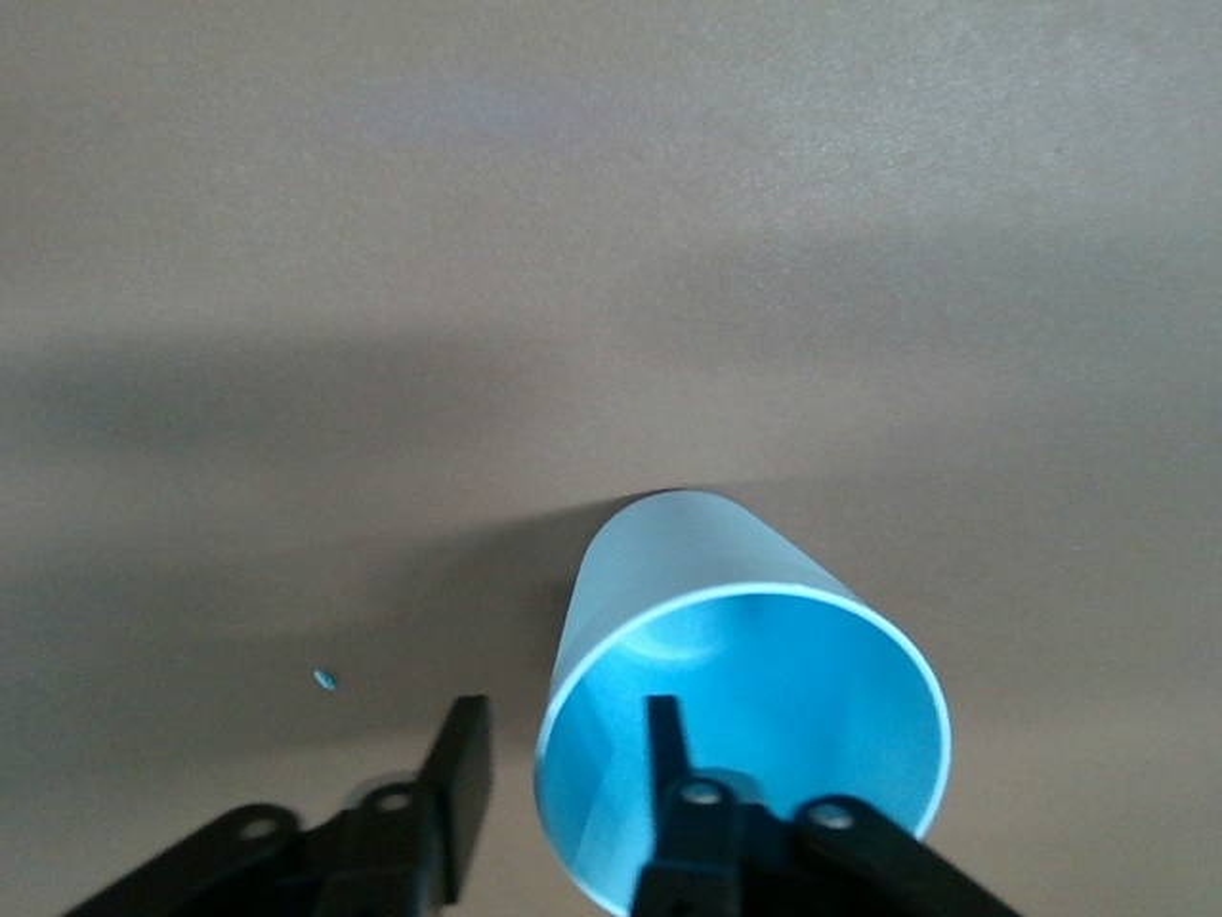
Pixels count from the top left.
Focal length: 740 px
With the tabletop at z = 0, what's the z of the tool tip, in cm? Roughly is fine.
The drop is 5 cm.
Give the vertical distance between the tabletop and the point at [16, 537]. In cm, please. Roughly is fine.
It's 0 cm up.
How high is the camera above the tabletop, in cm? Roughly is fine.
It's 19 cm up.
